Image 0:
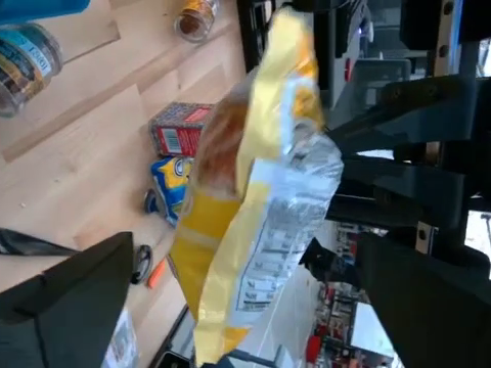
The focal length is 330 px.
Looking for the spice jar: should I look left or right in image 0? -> Left.
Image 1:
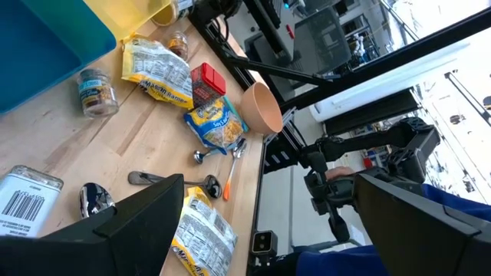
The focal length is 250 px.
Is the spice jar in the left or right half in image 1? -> Left.
